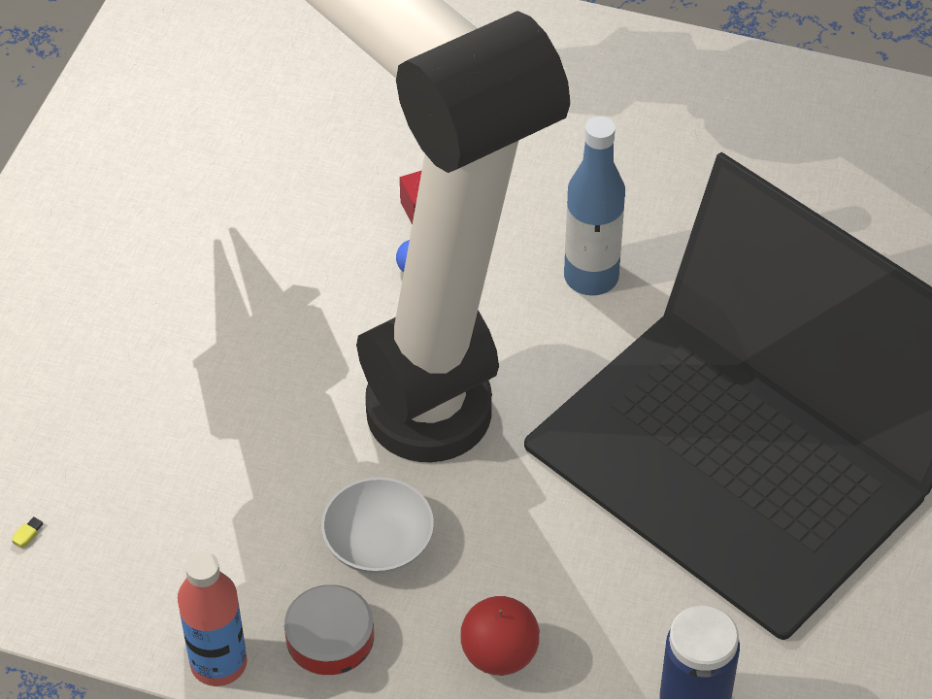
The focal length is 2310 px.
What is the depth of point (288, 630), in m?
2.197
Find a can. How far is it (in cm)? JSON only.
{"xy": [329, 629], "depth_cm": 219.7}
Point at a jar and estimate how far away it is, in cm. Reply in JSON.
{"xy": [700, 655], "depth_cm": 207.8}
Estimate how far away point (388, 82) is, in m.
2.697
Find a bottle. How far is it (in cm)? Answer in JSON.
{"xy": [594, 215], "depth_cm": 239.3}
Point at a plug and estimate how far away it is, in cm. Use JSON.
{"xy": [26, 532], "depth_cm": 229.8}
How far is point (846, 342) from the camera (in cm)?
231.4
